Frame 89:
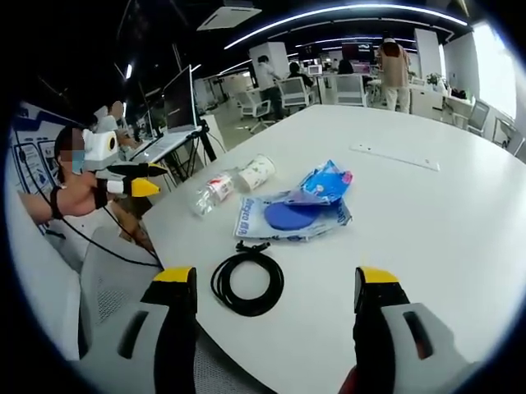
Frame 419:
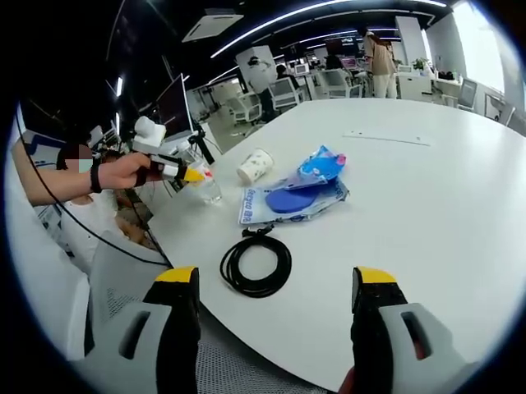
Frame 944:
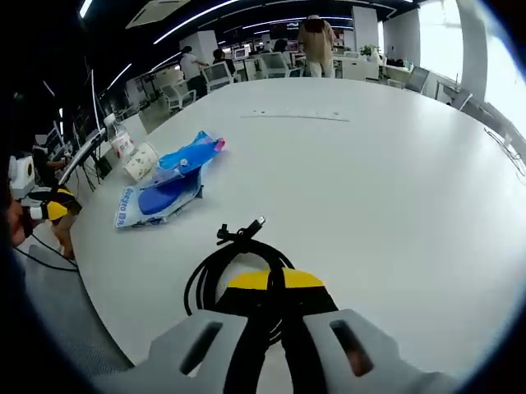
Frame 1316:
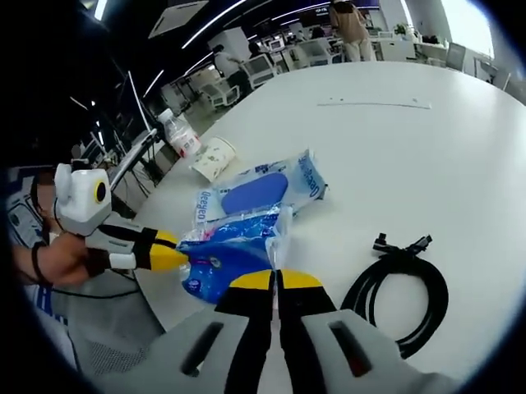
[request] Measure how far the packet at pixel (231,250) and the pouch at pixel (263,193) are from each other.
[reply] ~4.5 inches.
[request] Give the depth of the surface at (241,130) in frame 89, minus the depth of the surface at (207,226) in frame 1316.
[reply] 133.0 inches.
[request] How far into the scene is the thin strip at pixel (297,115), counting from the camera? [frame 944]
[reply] ~15.7 inches.
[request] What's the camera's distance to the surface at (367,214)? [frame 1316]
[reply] ~6.8 inches.
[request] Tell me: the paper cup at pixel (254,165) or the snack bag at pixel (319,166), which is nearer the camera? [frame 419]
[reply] The snack bag.
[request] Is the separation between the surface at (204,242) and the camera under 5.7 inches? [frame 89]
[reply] No.
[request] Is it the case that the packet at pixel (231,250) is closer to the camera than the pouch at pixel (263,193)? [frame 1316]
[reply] Yes.
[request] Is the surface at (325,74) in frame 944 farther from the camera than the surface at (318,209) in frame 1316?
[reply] Yes.
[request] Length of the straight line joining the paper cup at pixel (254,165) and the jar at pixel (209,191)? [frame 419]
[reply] ~5.0 inches.
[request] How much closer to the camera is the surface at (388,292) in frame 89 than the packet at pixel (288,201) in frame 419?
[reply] 10.6 inches.
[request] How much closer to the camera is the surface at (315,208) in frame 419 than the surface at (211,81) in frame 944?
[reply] 81.2 inches.
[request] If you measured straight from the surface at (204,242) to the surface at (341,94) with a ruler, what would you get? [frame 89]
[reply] ~118.1 inches.
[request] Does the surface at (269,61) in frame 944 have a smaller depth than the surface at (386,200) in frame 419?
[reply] No.
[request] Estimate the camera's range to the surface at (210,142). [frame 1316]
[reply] ~13.1 inches.
